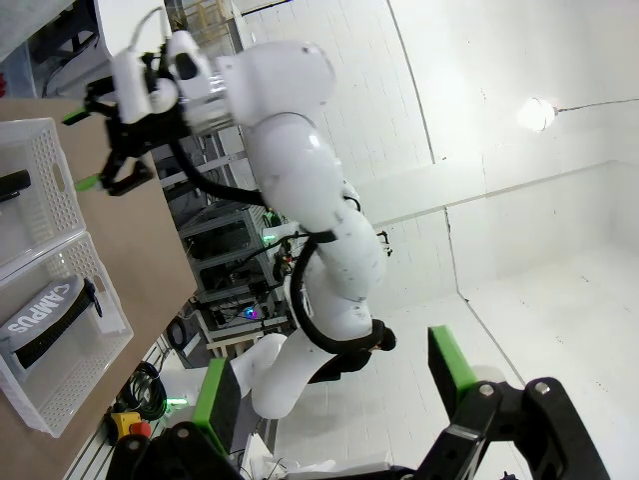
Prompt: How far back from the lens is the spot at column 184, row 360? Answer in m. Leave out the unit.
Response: 2.36

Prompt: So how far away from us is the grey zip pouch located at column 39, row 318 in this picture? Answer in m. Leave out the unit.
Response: 0.41

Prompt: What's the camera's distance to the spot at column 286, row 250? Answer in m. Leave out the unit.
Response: 2.75

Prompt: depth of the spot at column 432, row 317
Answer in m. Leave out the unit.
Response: 4.44

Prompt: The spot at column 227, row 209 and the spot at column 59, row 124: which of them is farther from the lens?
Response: spot at column 227, row 209

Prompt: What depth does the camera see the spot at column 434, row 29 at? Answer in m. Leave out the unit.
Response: 3.61

